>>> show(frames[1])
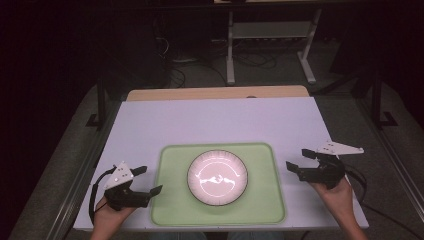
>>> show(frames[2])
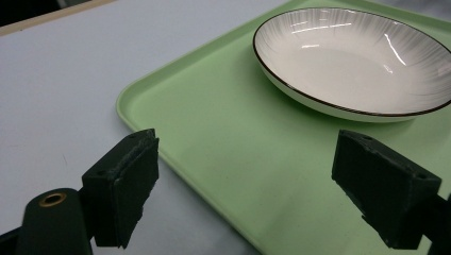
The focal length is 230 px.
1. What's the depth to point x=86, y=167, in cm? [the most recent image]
17.8 cm
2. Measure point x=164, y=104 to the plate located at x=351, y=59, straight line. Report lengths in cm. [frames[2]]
21.6 cm
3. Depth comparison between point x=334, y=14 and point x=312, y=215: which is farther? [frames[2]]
point x=334, y=14
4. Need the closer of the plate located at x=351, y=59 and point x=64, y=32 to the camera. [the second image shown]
the plate located at x=351, y=59
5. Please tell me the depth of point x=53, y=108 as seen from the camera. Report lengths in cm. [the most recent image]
22.1 cm
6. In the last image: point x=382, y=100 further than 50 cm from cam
no
